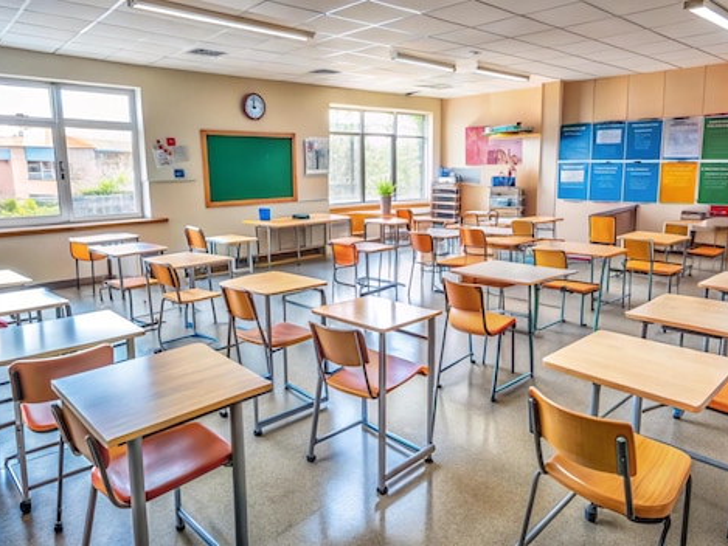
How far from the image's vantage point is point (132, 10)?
462 cm

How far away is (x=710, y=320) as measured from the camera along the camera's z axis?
7.80 feet

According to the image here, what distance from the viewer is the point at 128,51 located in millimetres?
6185

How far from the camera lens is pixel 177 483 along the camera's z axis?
1793 mm

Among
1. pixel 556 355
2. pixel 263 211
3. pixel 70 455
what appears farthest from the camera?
pixel 263 211

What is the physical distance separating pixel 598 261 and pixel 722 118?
2474 millimetres

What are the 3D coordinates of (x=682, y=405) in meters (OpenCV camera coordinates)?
(0.98, 0.41, 1.64)

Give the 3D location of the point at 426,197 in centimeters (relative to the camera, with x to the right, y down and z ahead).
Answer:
(128, -154, 1114)

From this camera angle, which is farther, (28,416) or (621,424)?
(28,416)

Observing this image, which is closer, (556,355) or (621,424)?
(621,424)

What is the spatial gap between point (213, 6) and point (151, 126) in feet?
9.54

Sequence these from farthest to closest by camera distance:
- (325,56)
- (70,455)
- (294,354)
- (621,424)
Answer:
(325,56)
(294,354)
(70,455)
(621,424)

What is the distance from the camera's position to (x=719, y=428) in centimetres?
294

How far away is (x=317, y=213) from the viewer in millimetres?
9038

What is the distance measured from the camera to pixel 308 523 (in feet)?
7.30

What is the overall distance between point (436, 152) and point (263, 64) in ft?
15.6

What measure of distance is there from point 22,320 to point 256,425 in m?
3.04

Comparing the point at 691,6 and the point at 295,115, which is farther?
the point at 295,115

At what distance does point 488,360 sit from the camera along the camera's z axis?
4.03 m

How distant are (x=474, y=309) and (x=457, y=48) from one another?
386 centimetres

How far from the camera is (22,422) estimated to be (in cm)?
229

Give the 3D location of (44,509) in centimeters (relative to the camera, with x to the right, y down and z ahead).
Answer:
(-135, 100, 236)

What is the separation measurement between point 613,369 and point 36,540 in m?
2.28
